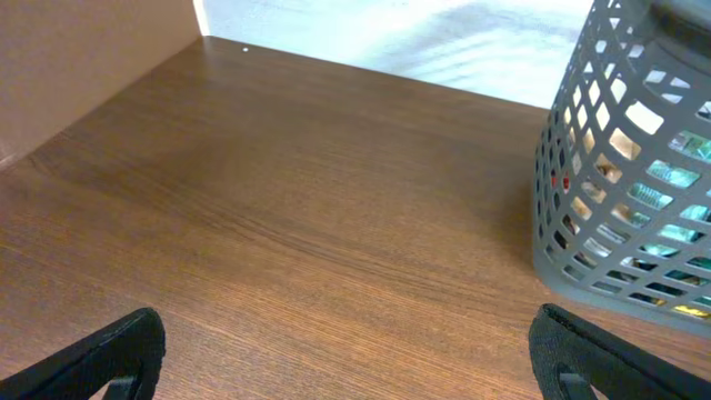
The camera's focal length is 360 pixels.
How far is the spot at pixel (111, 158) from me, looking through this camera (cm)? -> 47.6 cm
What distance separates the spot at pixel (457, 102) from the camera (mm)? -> 612 mm
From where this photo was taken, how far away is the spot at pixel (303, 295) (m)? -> 0.359 m
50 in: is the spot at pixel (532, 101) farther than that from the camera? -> nope
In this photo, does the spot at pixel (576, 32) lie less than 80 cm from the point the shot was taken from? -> yep
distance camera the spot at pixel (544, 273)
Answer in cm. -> 37.8 cm
